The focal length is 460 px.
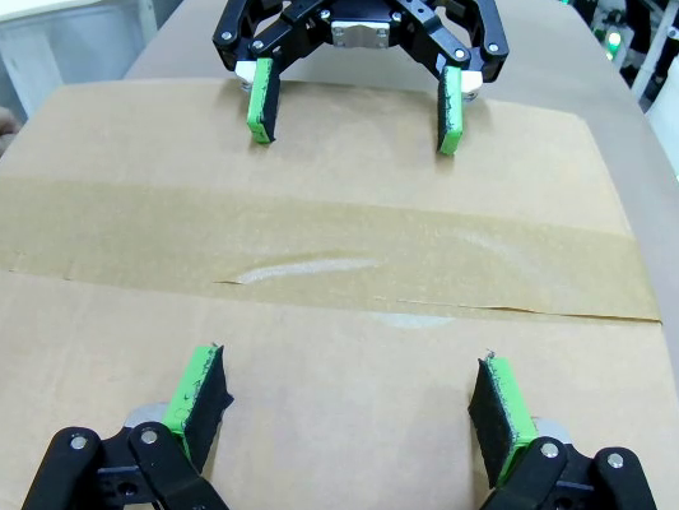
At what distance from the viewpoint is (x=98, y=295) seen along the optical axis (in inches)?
6.22

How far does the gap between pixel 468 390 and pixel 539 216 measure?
3.48 inches

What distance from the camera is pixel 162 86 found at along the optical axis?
243mm

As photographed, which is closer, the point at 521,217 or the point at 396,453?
the point at 396,453

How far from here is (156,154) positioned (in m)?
0.20

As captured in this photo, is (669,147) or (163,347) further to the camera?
(669,147)

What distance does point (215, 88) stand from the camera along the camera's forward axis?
244 mm

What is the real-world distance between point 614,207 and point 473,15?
0.13m

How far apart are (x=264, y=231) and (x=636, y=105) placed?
19.62 inches

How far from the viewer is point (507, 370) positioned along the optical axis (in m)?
0.12

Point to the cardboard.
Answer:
(328,323)

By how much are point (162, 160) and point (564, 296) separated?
0.18 meters

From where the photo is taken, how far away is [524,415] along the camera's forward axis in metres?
0.10

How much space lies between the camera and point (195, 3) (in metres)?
0.55

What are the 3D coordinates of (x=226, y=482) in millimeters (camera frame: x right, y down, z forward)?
(-32, 67, 121)

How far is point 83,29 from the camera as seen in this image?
91.1 cm

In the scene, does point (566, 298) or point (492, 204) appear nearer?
point (566, 298)

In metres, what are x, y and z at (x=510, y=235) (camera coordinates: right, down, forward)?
(0.070, -0.008, 0.181)
